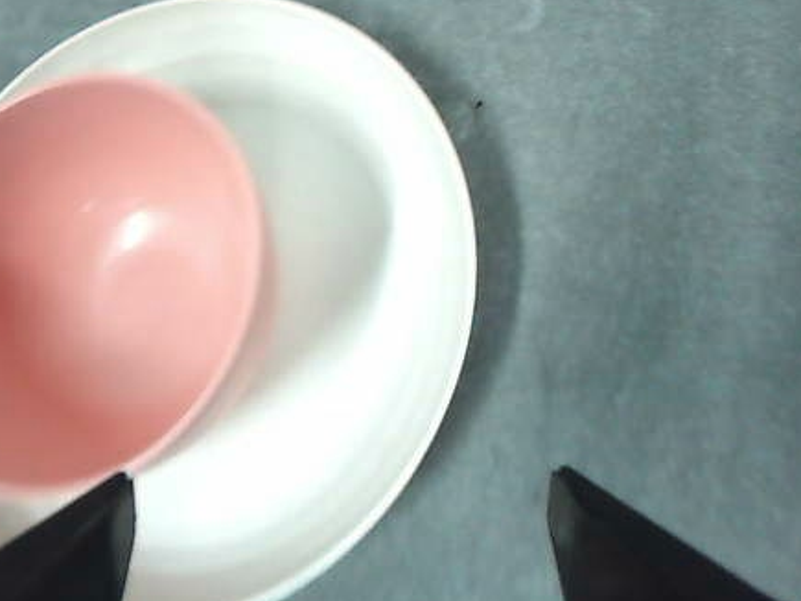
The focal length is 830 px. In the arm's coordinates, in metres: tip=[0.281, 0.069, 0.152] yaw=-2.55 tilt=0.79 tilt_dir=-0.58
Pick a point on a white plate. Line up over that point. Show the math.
White plate: at (326, 415)
Where the gripper would land: (499, 545)
Error right in the image ≈ -0.050 m
Error up in the image ≈ 0.039 m
Image right, in the arm's axes = (cos(yaw), sin(yaw)) = (cos(-2.55), sin(-2.55)) = (-0.830, -0.558)
Image up, in the arm's axes = (-sin(yaw), cos(yaw)) = (0.558, -0.830)
Move = error right × image right + error up × image up = -0.050 × (-0.830, -0.558) + 0.039 × (0.558, -0.830) = (0.063, -0.004) m
Goal = tip + move = (0.281, 0.069) + (0.063, -0.004) = (0.344, 0.065) m
Distance to move = √(0.063² + (-0.004)²) = 0.063 m
Lined up before the move (within 0.02 m)? 0.063 ≥ 0.02, so no
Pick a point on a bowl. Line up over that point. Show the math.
Bowl: at (76, 262)
Where the gripper would land: (499, 545)
Error right in the image ≈ -0.139 m
Error up in the image ≈ 0.096 m
Image right, in the arm's axes = (cos(yaw), sin(yaw)) = (cos(-2.55), sin(-2.55)) = (-0.830, -0.558)
Image up, in the arm's axes = (-sin(yaw), cos(yaw)) = (0.558, -0.830)
Move = error right × image right + error up × image up = -0.139 × (-0.830, -0.558) + 0.096 × (0.558, -0.830) = (0.169, -0.002) m
Goal = tip + move = (0.281, 0.069) + (0.169, -0.002) = (0.450, 0.067) m
Distance to move = √(0.169² + (-0.002)²) = 0.169 m
Lined up before the move (within 0.02 m)? 0.169 ≥ 0.02, so no
